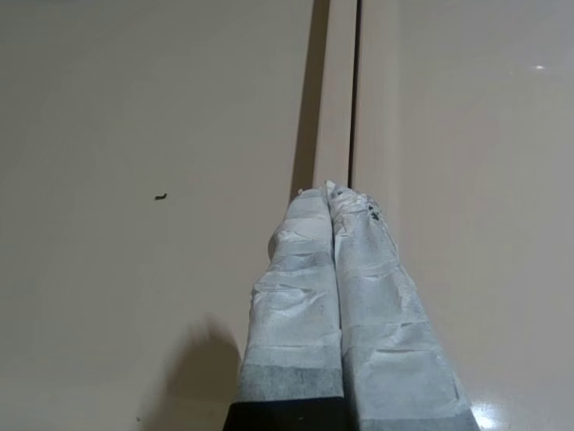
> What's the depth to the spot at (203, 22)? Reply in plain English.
I'd estimate 0.310 metres.
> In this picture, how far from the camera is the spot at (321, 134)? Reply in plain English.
Maybe 0.256 metres.
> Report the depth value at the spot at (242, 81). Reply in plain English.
The camera is 0.286 metres from the spot at (242, 81).
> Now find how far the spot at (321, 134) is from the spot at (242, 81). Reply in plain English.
Around 0.063 metres, point to point.
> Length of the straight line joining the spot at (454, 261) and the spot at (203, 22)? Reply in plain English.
Somewhere around 0.205 metres.
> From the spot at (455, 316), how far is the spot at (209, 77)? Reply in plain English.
About 0.183 metres apart.
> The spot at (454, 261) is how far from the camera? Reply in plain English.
Maybe 0.230 metres.
